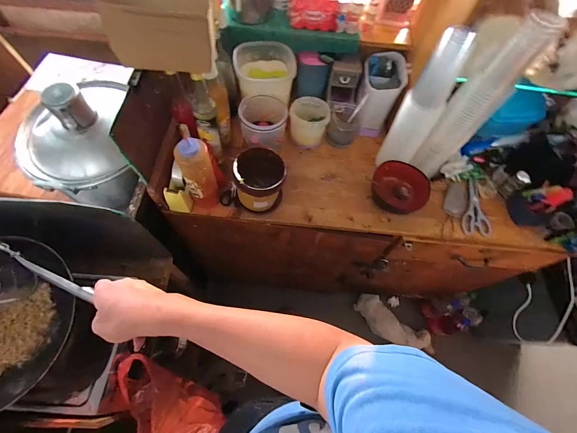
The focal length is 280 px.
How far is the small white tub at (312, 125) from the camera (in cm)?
84.9
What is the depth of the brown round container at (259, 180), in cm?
72.2
